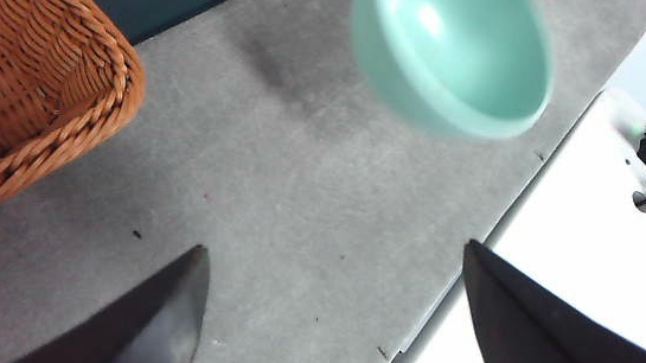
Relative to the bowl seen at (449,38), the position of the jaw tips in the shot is lower.
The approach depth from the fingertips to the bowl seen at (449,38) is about 9 in.
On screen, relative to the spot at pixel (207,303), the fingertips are higher.
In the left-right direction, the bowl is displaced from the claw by 3 in to the right.
